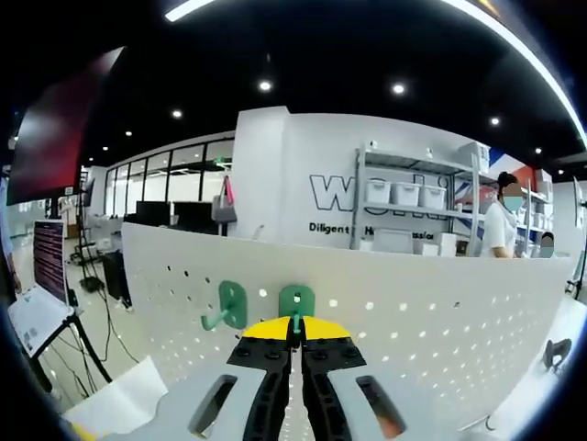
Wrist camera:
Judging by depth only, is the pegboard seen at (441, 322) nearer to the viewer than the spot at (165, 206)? Yes
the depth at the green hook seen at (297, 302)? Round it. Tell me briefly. Somewhere near 13 cm.
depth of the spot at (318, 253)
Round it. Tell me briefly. Close to 12 cm.
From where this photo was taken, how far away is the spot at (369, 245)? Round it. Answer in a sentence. The camera is 194 cm from the spot at (369, 245).
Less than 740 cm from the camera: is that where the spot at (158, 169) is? Yes
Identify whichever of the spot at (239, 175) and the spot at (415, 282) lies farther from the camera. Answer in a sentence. The spot at (239, 175) is the more distant one.
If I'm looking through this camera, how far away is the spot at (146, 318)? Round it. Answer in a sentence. The depth is 18 cm.
